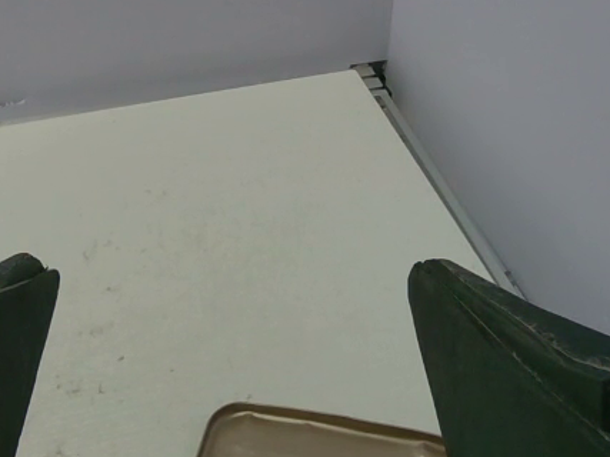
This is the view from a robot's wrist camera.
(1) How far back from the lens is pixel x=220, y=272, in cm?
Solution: I'd estimate 54.0 cm.
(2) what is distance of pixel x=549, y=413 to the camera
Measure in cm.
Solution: Approximately 9.2 cm.
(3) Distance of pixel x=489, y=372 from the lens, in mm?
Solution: About 111 mm.
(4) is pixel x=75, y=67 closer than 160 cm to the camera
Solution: yes
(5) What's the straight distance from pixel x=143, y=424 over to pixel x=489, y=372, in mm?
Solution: Approximately 376 mm.
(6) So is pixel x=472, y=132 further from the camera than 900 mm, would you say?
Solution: no
